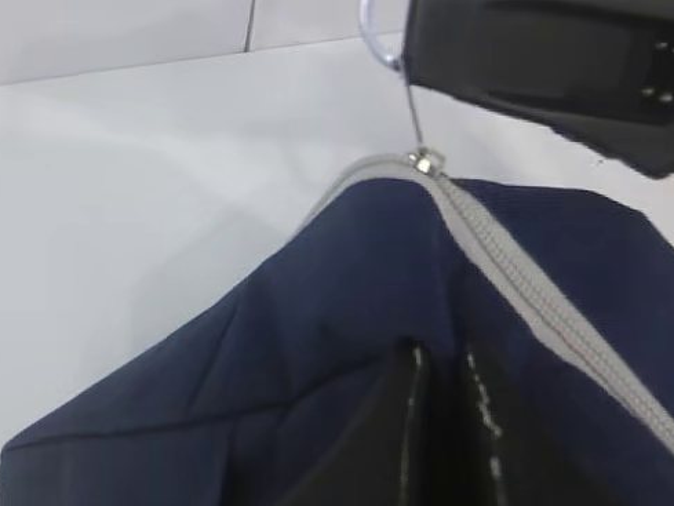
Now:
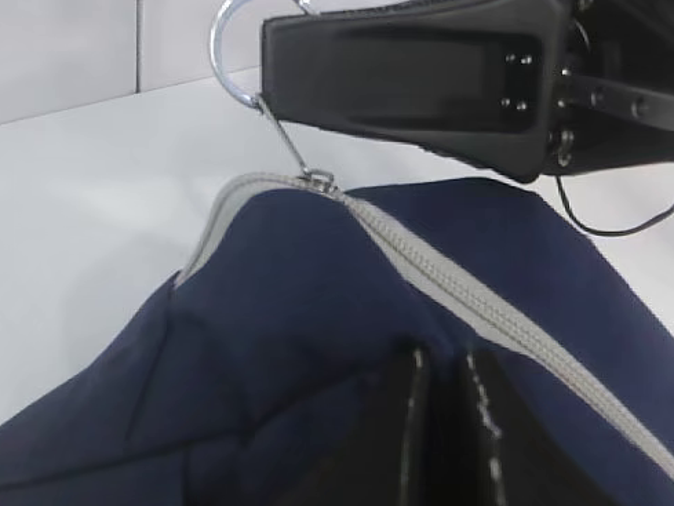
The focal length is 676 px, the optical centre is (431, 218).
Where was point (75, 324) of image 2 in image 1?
[173, 273]
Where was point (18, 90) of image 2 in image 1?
[137, 39]
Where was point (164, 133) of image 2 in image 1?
[269, 94]
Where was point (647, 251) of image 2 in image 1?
out of view
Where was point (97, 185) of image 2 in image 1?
[202, 140]
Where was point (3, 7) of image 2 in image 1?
out of view
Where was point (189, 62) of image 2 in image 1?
[298, 26]
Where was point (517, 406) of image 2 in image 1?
on the gripper
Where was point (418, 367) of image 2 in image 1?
on the gripper
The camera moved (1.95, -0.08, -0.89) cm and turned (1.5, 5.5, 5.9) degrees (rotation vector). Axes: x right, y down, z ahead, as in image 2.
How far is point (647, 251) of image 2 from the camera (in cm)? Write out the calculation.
Same point in image 1: out of view, so can't triangulate
Depth by eye ≈ 58.6 cm
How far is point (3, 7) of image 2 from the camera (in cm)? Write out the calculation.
Same point in image 1: out of view, so can't triangulate
Depth by eye ≈ 38.8 cm
